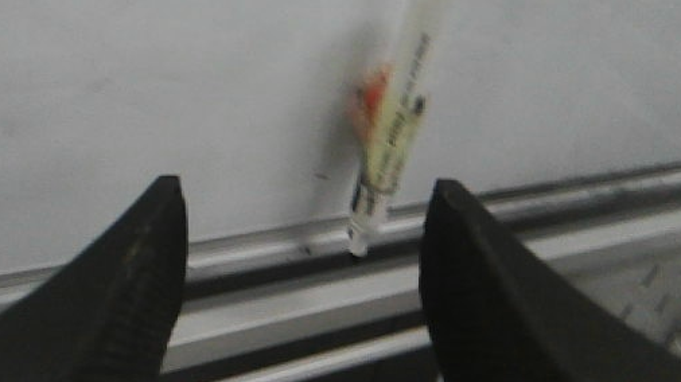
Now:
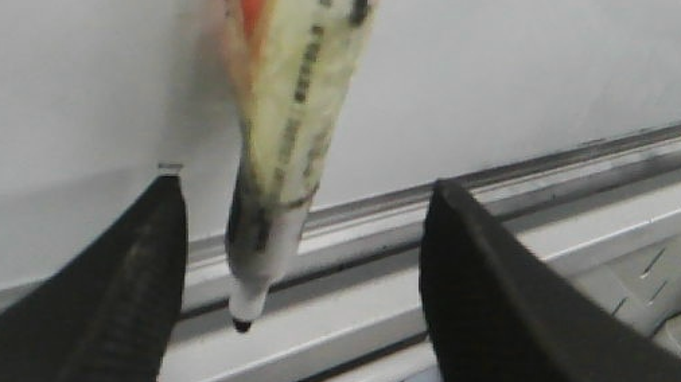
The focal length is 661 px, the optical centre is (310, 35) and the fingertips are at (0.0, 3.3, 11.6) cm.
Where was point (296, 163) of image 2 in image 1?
[387, 172]
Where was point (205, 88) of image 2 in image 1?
[343, 138]
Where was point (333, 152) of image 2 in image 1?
[405, 169]
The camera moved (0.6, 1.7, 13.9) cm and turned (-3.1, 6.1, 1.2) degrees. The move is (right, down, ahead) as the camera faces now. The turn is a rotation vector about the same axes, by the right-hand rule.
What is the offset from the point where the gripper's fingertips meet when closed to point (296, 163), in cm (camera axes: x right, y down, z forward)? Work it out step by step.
In image 1: (387, 172)
Lens distortion: small, but there's too little parallax to triangulate reliably
Estimated depth ≈ 10.1 cm
Right of the camera = (x - centre x) * depth / focal length = (296 - 310) * 10.1 / 661 = -0.2 cm
Down from the camera = (y - centre y) * depth / focal length = (163 - 35) * 10.1 / 661 = 2.0 cm
Offset = (right, down, depth) - fingertips = (-0.2, 2.0, 10.1) - (0.0, 3.3, 11.6) = (-0.2, -1.3, -1.5) cm
Between the fingers? maybe
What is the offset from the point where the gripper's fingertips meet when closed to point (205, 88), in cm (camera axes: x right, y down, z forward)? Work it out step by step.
In image 1: (343, 138)
Lens distortion: small
Without the rotation = (343, 138) rotated by (3.1, -6.1, -1.2) degrees = (274, 102)
Parallax in x = 274 - 205 = 69 px
Pixels from centre = 274 - 310 = -36 px
Depth = (focal length * move right - pixels from centre * move ahead) / parallax = (661 * 0.6 - (-36) * 13.9) / 69 = (396.6 - (-500.4)) / 69 = 897 / 69 = 13.0 cm
Right of the camera = (x - centre x) * depth / focal length = (205 - 310) * 13.0 / 661 = -2.1 cm
Down from the camera = (y - centre y) * depth / focal length = (88 - 35) * 13.0 / 661 = 1.0 cm
Offset = (right, down, depth) - fingertips = (-2.1, 1.0, 13.0) - (0.0, 3.3, 11.6) = (-2.1, -2.3, 1.4) cm
Between the fingers? no
